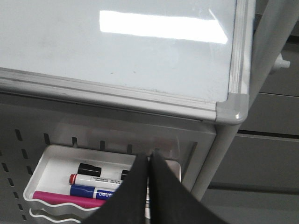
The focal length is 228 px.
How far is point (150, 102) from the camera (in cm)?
22.3
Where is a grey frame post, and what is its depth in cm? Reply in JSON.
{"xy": [224, 149], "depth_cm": 30.9}
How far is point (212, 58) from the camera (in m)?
0.237
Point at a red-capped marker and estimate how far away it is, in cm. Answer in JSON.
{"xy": [94, 179], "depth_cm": 32.2}
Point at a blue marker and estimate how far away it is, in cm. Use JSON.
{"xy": [91, 191], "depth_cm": 30.6}
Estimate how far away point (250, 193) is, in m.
1.125
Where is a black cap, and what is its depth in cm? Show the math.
Position in the image: (89, 169)
Edges: (79, 168), (101, 171)
Apparent span = sqrt((101 - 79)^2 + (171 - 168)^2) = 22 px
True span: about 3.2 cm
Distance from the camera = focal length * true span / apparent span = 228 * 3.2 / 22 = 33.2 cm
